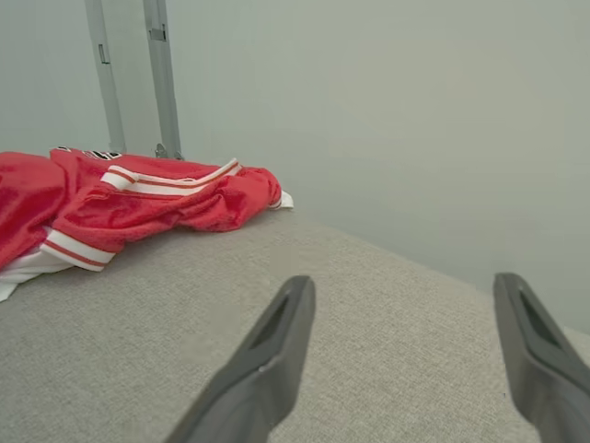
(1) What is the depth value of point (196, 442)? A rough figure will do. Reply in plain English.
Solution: Close to 7 cm.
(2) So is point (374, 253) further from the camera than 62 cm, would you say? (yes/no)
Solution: no
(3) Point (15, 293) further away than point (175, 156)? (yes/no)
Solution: no
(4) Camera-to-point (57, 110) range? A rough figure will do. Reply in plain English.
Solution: Roughly 91 cm from the viewpoint.
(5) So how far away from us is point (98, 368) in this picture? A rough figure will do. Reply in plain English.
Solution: Somewhere near 27 cm.
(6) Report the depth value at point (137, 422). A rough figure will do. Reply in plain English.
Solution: About 24 cm.
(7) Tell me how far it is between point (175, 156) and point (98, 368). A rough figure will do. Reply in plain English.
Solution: 84 cm
